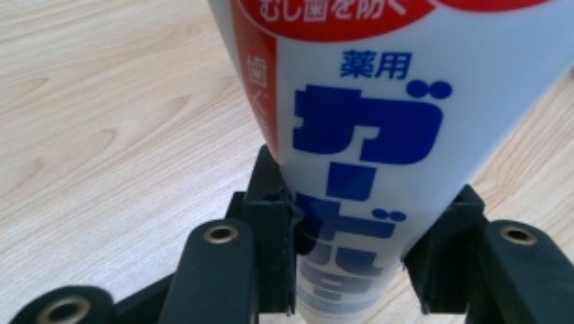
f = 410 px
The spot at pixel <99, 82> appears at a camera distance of 27.1 centimeters.
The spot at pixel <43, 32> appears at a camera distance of 29.2 centimeters.
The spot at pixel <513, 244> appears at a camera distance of 6.8 centimeters.
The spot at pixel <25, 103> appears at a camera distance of 25.7 centimeters.
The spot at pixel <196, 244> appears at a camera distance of 7.1 centimeters.
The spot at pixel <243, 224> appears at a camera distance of 7.6 centimeters.
